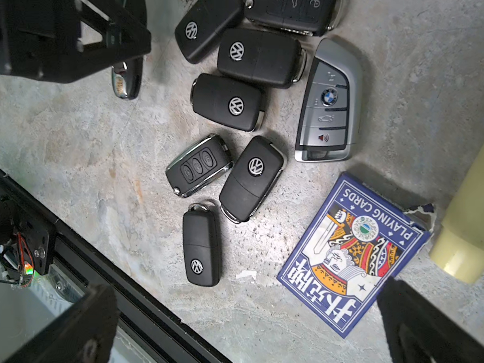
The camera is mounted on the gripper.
Relative to where the jaws point in the wrist view, the grey key @ column 316, row 137 is 3.1 cm up.
The grey key @ column 316, row 137 is at a depth of 18.6 cm.
To grasp the black car key @ column 260, row 163, the jaws have to slide right.
Seen from the wrist camera, the grey key @ column 316, row 137 is offset from the fingertips by 4.9 cm to the right.
